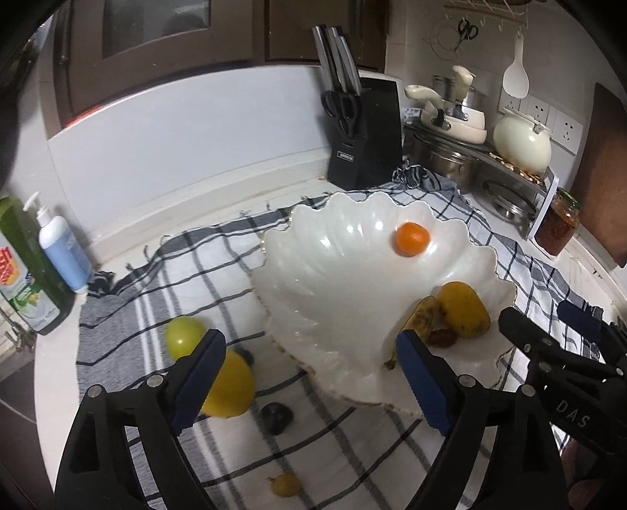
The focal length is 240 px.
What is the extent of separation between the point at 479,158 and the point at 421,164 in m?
0.15

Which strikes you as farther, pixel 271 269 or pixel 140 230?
pixel 140 230

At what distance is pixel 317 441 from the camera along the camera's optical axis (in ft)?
0.55

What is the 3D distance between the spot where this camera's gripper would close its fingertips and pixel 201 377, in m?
0.07

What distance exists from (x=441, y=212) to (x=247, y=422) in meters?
0.47

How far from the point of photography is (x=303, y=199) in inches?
17.19

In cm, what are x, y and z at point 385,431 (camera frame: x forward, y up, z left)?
(17.1, -14.7, -6.7)

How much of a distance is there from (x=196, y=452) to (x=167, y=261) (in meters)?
0.27

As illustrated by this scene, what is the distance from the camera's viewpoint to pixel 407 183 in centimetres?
47.9

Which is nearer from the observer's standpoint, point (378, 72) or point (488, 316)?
point (488, 316)

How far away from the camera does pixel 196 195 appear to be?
0.38 meters

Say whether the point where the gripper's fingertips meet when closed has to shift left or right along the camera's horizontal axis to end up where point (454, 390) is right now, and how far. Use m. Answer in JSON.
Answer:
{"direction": "right", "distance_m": 0.049}

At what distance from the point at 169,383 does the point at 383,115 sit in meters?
0.47

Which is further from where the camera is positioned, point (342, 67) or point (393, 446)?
point (342, 67)

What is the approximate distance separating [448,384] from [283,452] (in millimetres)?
166

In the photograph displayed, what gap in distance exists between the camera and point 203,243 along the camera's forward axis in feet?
1.12

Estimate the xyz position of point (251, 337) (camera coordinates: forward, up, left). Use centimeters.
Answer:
(24.2, -7.4, 6.2)

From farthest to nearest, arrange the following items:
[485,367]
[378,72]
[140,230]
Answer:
[378,72]
[140,230]
[485,367]

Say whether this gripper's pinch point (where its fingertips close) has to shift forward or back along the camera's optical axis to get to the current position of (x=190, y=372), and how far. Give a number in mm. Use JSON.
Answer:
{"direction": "back", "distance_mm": 57}

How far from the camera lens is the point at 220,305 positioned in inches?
10.61

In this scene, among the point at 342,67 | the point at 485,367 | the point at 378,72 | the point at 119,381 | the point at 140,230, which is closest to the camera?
the point at 485,367

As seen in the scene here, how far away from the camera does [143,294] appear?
0.899ft

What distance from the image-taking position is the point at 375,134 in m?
0.38

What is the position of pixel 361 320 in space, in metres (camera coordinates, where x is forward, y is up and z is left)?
(0.252, -0.058, -0.055)

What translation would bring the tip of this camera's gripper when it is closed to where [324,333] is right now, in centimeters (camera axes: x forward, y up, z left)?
(10.7, -3.3, -1.4)

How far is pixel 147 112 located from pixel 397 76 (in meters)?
0.61

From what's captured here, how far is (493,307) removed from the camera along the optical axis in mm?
210
